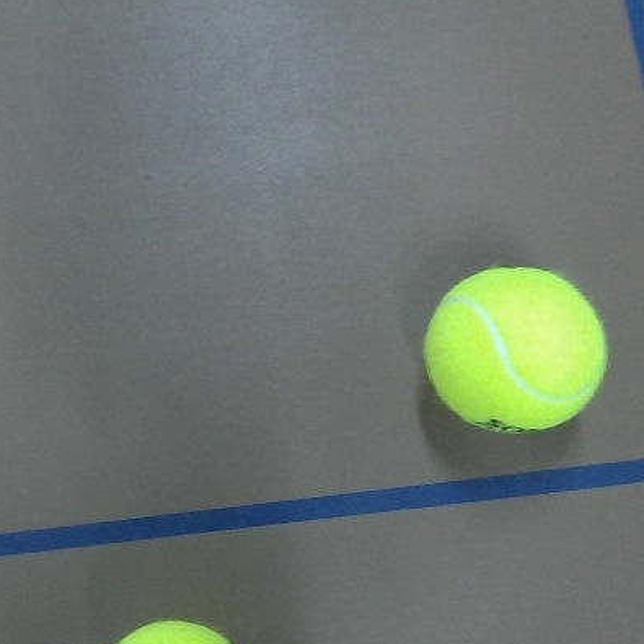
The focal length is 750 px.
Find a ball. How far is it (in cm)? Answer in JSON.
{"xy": [514, 351], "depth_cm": 28.0}
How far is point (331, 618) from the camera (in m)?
0.33
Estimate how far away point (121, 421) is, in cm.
35.1
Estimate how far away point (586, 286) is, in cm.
34.5
